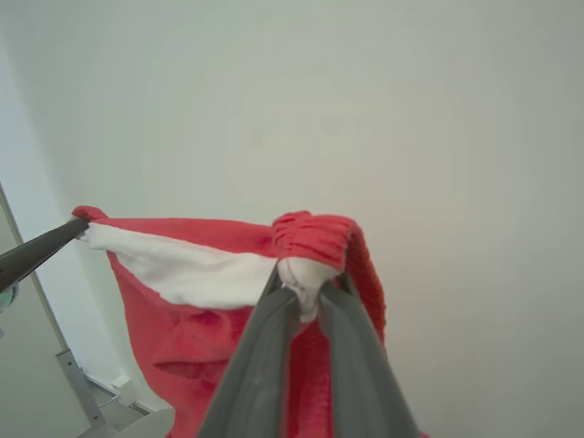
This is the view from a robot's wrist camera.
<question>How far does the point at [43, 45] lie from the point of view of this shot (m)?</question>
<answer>It's roughly 0.780 m from the lens.</answer>
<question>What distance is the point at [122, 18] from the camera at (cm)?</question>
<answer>About 58.5 cm from the camera.</answer>
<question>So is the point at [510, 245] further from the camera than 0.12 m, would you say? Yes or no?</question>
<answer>yes</answer>
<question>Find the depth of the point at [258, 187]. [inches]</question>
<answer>I'd say 19.4 in.</answer>
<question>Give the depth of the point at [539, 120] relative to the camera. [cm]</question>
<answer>27.0 cm, roughly.</answer>
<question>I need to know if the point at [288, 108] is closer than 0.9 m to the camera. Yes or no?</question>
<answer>yes</answer>
